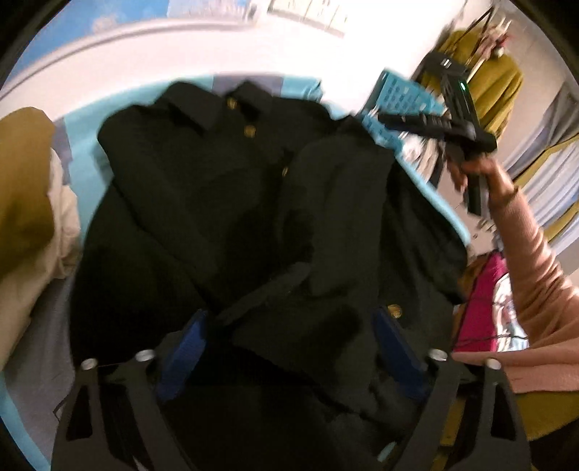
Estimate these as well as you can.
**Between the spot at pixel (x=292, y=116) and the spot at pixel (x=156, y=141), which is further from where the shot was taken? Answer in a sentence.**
Comparing the spot at pixel (x=292, y=116) and the spot at pixel (x=156, y=141), the more distant object is the spot at pixel (x=292, y=116).

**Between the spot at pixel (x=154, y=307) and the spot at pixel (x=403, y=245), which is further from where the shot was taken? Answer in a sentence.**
Comparing the spot at pixel (x=154, y=307) and the spot at pixel (x=403, y=245), the more distant object is the spot at pixel (x=403, y=245).

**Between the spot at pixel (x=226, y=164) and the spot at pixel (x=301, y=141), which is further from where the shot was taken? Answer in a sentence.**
Comparing the spot at pixel (x=226, y=164) and the spot at pixel (x=301, y=141), the more distant object is the spot at pixel (x=301, y=141).

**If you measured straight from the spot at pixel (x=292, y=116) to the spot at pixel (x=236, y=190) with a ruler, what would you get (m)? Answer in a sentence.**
The distance of the spot at pixel (x=292, y=116) from the spot at pixel (x=236, y=190) is about 0.200 m.

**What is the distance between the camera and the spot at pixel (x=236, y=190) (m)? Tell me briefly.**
The spot at pixel (x=236, y=190) sits 0.199 m from the camera.

